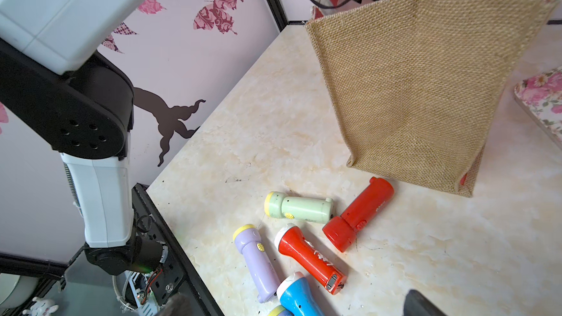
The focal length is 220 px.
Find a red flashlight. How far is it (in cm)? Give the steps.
Pixel: (341, 229)
Endpoints: (331, 242), (389, 183)
Apparent size = √((389 − 331)² + (242 − 183)²) = 83 px
True size ≈ 12.2 cm
Depth = focal length × true size / apparent size = 220 × 12.2 / 83 = 32.3 cm
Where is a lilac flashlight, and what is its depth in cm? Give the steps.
Pixel: (248, 241)
Endpoints: (242, 226), (271, 297)
Apparent size = √((271 − 242)² + (297 − 226)²) = 77 px
True size ≈ 11.9 cm
Depth = focal length × true size / apparent size = 220 × 11.9 / 77 = 34.0 cm
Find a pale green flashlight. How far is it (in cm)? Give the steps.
Pixel: (282, 206)
Endpoints: (264, 203), (331, 211)
Apparent size = √((331 − 264)² + (211 − 203)²) = 67 px
True size ≈ 11.9 cm
Depth = focal length × true size / apparent size = 220 × 11.9 / 67 = 39.1 cm
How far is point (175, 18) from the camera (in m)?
0.600
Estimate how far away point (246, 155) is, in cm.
54.0
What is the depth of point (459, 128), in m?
0.239
